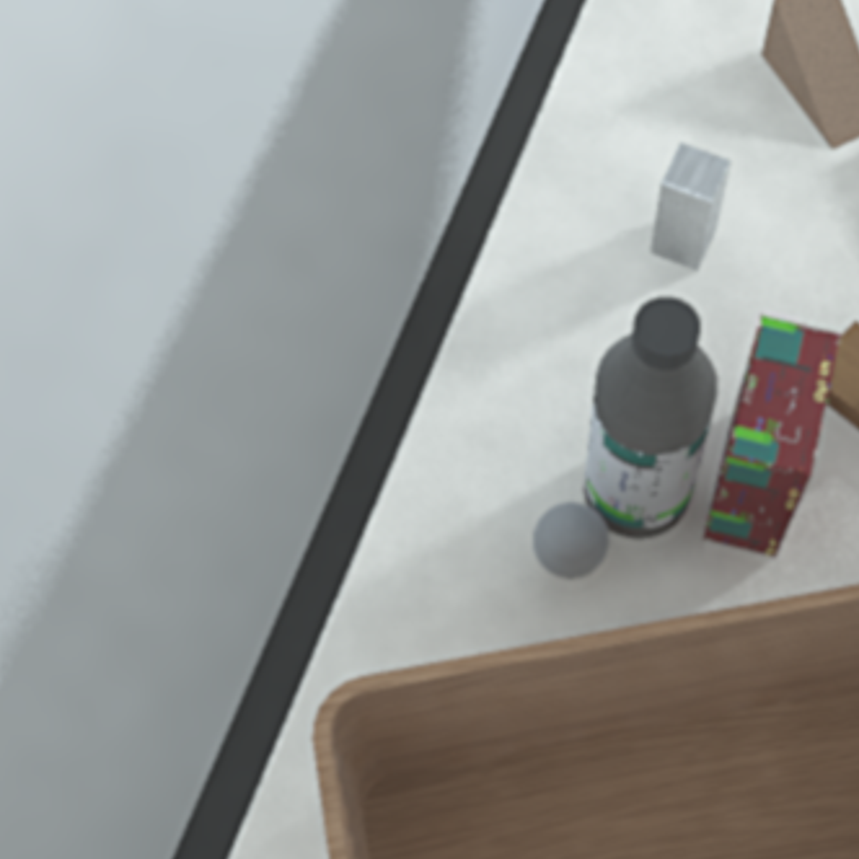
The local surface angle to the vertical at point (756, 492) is 0°.
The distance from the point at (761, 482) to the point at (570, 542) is 10 centimetres.
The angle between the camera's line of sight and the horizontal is 63°.
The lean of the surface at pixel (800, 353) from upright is 90°.
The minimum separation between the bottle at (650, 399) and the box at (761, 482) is 1 centimetre.
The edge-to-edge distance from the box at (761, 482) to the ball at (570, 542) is 5 centimetres.
